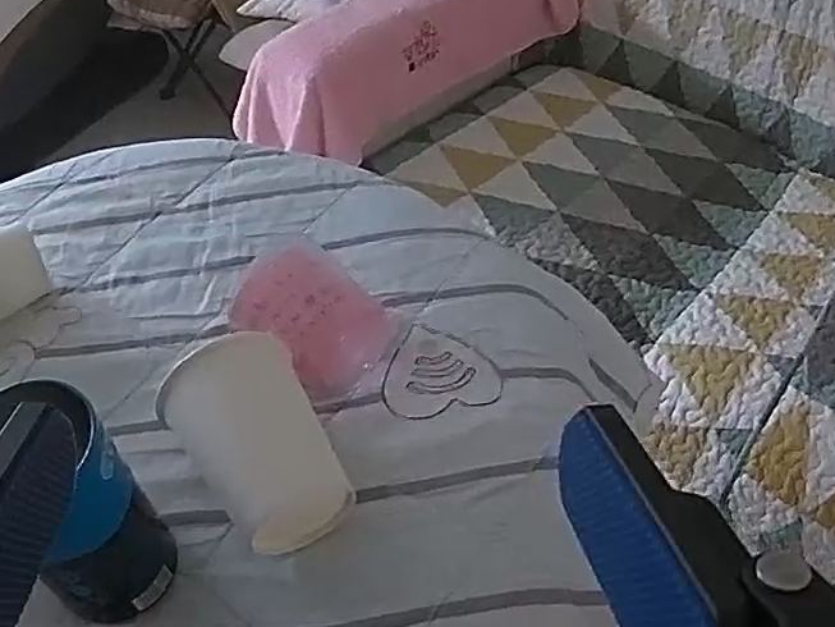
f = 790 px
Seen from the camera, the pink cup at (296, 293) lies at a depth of sixteen inches.
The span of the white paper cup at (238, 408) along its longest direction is four inches.
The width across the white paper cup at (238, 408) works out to two inches.
